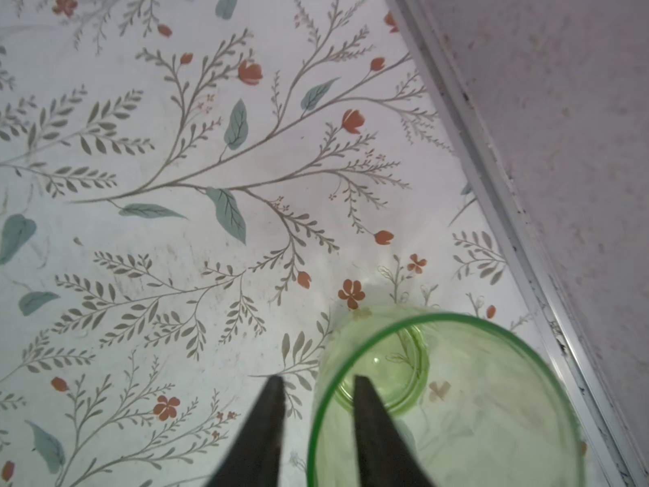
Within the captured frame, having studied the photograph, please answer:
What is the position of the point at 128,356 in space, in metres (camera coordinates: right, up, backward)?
(-0.118, -0.063, -0.163)

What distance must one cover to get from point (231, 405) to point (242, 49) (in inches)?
8.42

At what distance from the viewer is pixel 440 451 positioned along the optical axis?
0.563ft

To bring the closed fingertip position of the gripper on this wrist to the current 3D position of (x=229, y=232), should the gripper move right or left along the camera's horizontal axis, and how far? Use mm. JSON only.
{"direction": "left", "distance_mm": 58}

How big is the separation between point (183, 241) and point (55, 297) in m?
0.081

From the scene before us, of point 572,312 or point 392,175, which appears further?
point 572,312

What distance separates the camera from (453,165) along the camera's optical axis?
18.3 centimetres

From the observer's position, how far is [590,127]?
16.8 centimetres

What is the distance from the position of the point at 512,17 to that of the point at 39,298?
34.7cm

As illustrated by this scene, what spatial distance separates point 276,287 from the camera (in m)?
0.171

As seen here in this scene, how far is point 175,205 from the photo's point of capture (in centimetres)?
17.0

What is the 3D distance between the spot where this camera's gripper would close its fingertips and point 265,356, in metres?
0.082

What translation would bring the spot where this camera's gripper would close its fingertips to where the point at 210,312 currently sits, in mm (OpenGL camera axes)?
(-68, 9, -72)

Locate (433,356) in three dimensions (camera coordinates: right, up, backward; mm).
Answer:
(68, -66, -174)

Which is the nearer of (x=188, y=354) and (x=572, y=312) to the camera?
(x=188, y=354)

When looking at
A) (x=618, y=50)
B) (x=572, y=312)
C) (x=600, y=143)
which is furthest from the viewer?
(x=572, y=312)

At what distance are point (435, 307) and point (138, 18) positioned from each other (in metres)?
0.265

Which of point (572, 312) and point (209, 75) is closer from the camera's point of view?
point (209, 75)

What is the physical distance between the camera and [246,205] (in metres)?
0.173

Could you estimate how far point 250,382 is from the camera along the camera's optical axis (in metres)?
0.167

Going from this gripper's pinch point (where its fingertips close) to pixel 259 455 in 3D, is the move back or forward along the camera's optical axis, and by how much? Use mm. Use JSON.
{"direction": "back", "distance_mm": 34}

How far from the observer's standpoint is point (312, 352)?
17.0 cm

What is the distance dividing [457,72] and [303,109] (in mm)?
154

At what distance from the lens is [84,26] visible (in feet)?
0.565

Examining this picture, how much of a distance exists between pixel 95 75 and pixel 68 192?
0.073m

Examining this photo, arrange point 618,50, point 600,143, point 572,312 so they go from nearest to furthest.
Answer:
1. point 618,50
2. point 600,143
3. point 572,312

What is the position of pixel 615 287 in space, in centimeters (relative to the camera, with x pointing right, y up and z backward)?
(20.2, -2.9, -19.3)
